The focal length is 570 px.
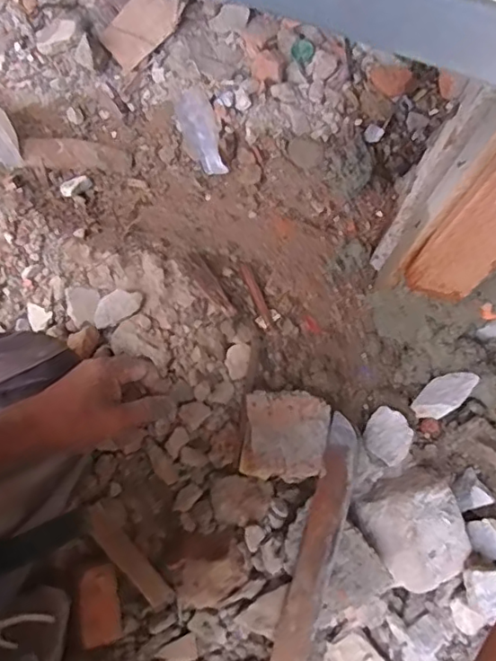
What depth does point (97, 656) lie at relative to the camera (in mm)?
592

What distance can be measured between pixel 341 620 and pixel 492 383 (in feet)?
0.949

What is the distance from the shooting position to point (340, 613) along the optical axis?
57.8 cm

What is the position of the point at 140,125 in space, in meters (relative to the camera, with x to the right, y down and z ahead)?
(-0.142, -0.271, 0.751)

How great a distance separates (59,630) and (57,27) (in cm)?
71.3

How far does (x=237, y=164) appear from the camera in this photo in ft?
2.417

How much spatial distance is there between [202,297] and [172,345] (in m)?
0.069

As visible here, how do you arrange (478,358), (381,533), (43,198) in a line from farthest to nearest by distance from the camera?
(43,198)
(478,358)
(381,533)

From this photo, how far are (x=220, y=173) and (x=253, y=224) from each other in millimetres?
80

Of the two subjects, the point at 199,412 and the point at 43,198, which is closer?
the point at 199,412

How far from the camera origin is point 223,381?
0.650 metres

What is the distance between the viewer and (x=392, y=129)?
708 mm

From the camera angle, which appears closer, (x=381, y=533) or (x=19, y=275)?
(x=381, y=533)

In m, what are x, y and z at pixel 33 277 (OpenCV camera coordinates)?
(-0.255, -0.063, 0.681)

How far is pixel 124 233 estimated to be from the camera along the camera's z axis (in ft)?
2.339

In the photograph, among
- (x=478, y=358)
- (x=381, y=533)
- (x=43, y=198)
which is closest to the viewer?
(x=381, y=533)

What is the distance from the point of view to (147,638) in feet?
1.960

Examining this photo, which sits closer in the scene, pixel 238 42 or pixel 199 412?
pixel 199 412

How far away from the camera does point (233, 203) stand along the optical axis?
73.8 centimetres

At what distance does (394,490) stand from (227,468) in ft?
0.573

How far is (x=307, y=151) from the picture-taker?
0.728 metres

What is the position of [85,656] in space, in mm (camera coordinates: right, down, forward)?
(-165, 331, 588)

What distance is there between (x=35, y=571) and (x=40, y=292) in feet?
1.003
